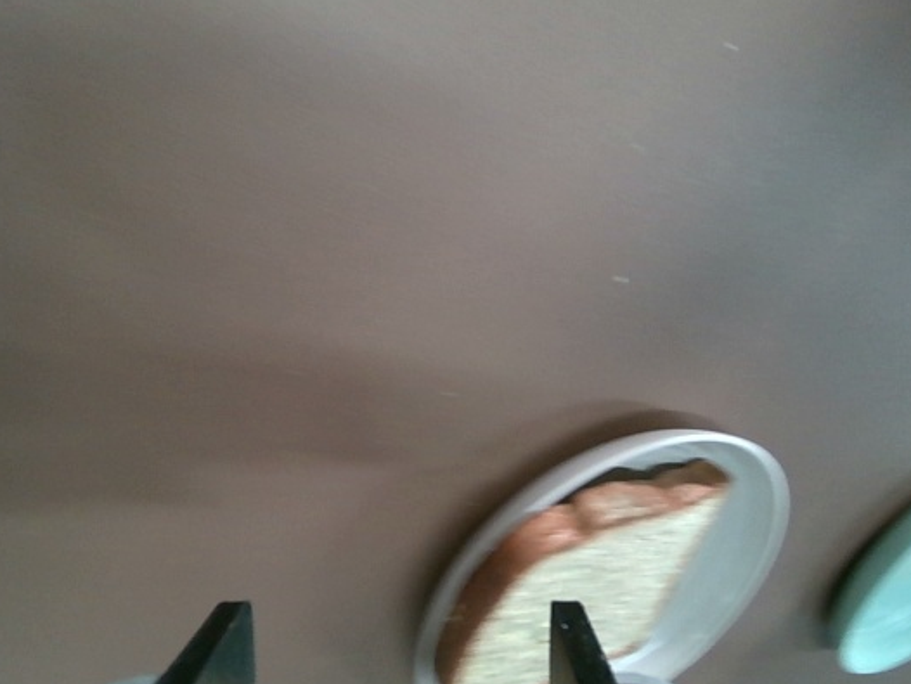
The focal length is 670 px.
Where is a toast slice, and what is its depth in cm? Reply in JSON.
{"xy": [608, 549], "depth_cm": 28.6}
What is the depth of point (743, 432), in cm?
33.4
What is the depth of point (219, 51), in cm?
16.4
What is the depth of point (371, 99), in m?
0.184
